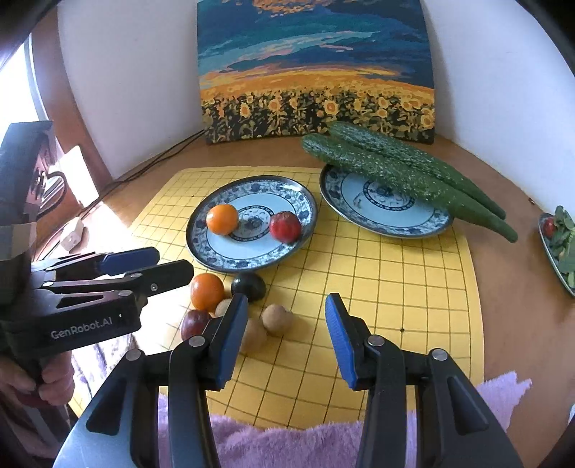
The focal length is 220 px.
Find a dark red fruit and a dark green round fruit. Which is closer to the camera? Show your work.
Dark red fruit: pixel (194, 323), depth ≈ 14.5 cm
Dark green round fruit: pixel (249, 285), depth ≈ 17.1 cm
Compare the depths: 14.5 < 17.1
Answer: dark red fruit
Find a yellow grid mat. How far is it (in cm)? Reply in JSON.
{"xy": [395, 288], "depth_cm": 17.5}
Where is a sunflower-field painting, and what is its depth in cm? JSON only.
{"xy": [316, 72], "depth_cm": 32.5}
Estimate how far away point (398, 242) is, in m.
0.21
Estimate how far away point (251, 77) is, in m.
0.35
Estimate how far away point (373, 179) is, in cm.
23.4
